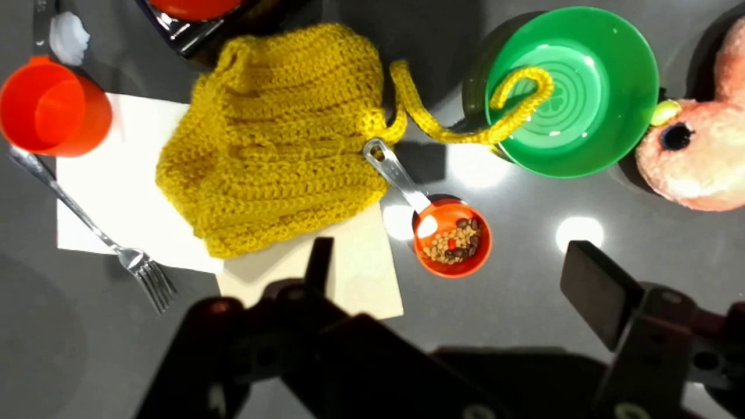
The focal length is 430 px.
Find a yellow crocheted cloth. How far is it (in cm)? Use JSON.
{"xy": [265, 175], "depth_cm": 30.4}
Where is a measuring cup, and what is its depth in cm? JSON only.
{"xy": [440, 213], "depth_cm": 36.9}
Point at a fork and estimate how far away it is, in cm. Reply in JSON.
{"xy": [135, 261], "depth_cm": 38.4}
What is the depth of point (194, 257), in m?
0.389
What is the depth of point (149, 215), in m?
0.375
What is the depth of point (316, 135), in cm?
32.5
